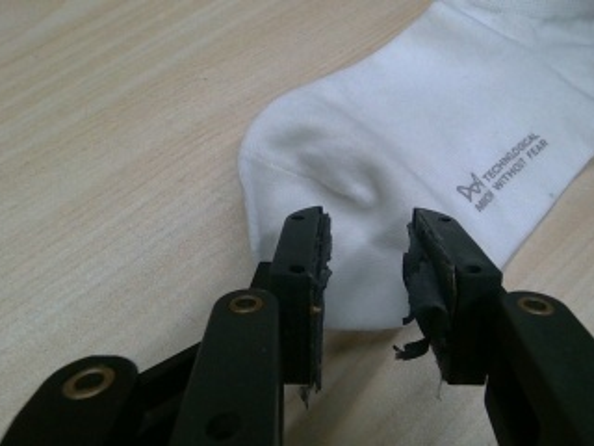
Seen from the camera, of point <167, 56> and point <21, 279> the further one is point <167, 56>.
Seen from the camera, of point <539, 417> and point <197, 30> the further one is point <197, 30>.
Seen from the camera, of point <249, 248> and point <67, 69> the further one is point <67, 69>.
